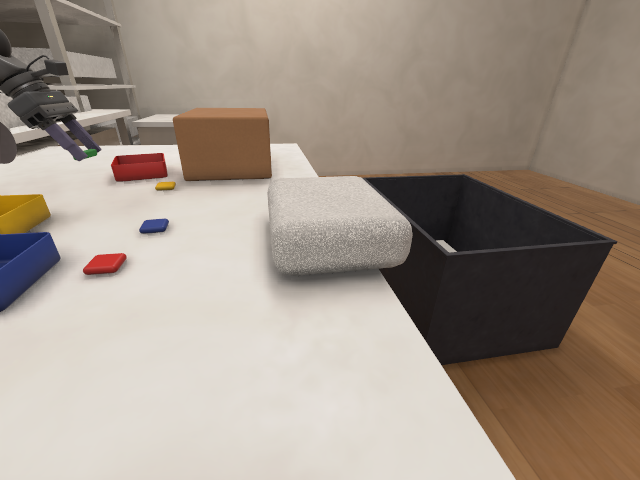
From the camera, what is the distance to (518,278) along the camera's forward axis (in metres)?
1.130

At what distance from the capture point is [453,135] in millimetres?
4010

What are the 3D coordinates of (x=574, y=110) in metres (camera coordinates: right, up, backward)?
(3.200, 1.628, -3.760)

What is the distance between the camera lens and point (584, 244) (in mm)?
1105

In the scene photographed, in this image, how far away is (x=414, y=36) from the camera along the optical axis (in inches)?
133.33

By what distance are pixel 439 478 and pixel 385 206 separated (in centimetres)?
35.4

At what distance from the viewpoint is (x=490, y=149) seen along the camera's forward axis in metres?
4.204

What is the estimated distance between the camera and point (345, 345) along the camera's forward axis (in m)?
0.343

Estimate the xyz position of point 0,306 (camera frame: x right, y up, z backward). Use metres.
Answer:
(-0.401, -0.084, -0.376)

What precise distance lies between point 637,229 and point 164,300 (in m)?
3.710

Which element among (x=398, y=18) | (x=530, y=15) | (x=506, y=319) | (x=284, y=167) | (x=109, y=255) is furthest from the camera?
(x=530, y=15)

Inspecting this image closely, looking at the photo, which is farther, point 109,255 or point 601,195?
point 601,195

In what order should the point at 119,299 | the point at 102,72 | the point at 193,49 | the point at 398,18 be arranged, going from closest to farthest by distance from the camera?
the point at 119,299, the point at 102,72, the point at 193,49, the point at 398,18

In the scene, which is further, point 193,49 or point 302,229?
point 193,49

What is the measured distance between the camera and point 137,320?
14.66 inches

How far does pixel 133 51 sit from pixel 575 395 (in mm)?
4217

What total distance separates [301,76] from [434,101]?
1.697m

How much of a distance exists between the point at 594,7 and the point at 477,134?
1739 millimetres

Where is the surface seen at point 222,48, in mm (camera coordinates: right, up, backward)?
(-1015, 1994, -3114)

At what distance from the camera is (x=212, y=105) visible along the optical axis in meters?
3.334

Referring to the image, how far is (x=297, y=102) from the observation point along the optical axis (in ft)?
11.411

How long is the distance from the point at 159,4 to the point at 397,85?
2.605 metres

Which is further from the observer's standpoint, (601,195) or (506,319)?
(601,195)
